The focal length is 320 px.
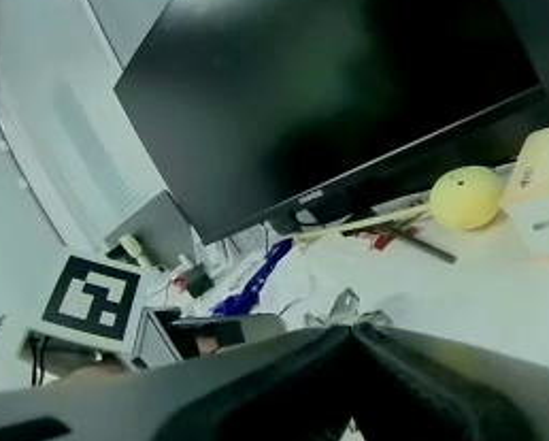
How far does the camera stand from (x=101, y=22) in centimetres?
77.4

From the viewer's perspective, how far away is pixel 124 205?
133.2 centimetres

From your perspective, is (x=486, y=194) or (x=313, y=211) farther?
(x=313, y=211)

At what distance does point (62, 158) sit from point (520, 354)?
1.888m

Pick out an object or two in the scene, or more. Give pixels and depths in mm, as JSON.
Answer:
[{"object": "yellow ball", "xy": [467, 197], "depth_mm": 295}, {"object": "dark monitor", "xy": [322, 33], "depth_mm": 306}]

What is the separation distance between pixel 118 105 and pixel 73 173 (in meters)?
0.762

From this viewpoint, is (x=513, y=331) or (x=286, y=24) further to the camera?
(x=286, y=24)

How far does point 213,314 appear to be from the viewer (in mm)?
526

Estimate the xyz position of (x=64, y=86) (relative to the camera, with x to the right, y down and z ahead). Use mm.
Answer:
(-868, -500, 1169)

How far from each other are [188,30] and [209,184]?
9.62 inches

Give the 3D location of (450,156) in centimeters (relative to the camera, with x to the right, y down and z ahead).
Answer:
(24.3, -8.5, 39.7)

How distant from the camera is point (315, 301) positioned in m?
0.420

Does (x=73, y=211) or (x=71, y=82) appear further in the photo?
(x=73, y=211)

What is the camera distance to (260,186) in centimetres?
47.9

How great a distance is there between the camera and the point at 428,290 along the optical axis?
0.295 m

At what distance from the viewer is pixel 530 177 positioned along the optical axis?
20.0cm

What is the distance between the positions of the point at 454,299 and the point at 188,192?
1.574 ft

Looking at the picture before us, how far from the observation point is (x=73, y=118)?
124.9cm
